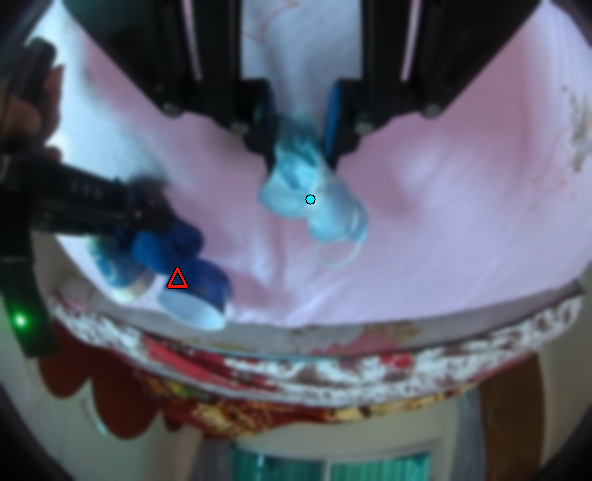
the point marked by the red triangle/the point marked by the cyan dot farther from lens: the point marked by the red triangle
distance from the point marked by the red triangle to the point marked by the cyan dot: 0.174 meters
